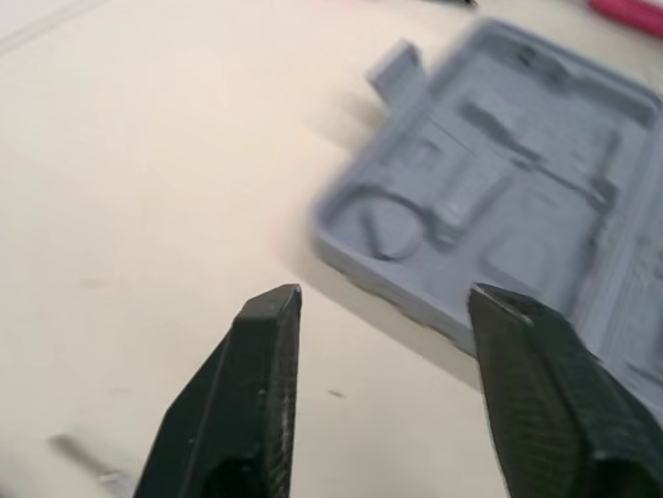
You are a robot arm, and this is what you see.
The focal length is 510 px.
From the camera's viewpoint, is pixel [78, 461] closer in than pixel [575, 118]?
Yep.
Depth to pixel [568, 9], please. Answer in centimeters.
36.4 centimetres.
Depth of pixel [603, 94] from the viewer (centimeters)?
28.7 centimetres.
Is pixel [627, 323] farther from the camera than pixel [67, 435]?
Yep.
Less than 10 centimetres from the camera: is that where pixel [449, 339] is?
Nope.
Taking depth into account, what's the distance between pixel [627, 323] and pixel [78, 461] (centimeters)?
21.6 centimetres.
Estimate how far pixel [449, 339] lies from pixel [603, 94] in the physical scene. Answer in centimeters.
18.7 centimetres.
